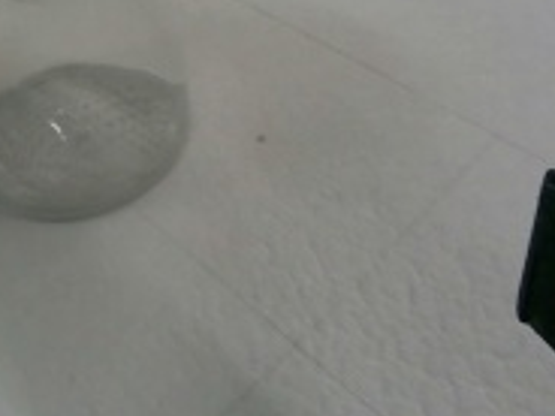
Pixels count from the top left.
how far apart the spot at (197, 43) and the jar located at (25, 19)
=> about 105 mm
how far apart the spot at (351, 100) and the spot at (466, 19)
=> about 58 mm
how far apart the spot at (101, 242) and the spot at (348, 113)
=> about 88 mm
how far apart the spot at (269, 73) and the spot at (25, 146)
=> about 90 mm
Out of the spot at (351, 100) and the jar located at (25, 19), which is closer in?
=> the jar located at (25, 19)
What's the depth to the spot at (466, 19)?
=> about 242 mm
